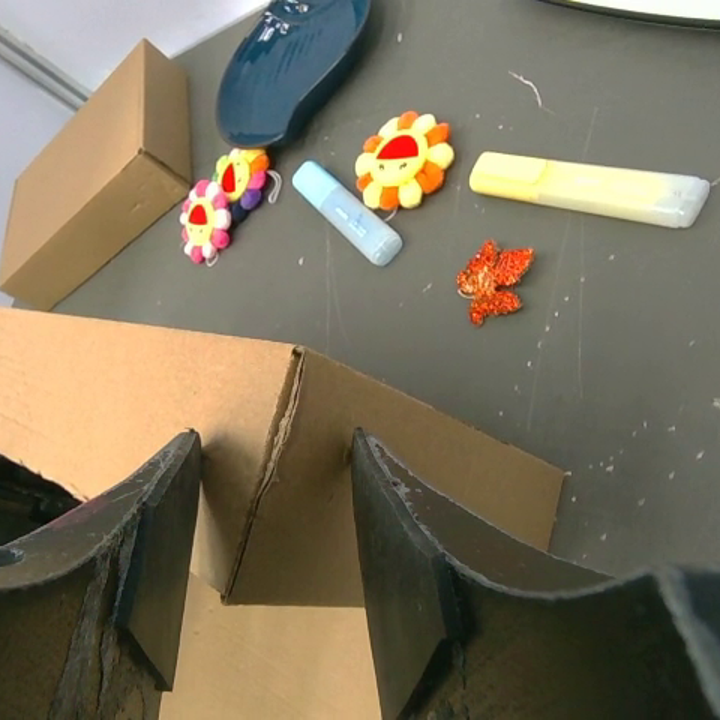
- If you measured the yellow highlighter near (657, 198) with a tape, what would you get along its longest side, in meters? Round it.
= 0.12
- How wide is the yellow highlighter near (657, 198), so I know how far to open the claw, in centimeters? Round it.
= 2
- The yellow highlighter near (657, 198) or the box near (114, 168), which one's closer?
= yellow highlighter
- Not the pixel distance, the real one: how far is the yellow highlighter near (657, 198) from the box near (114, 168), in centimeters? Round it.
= 45
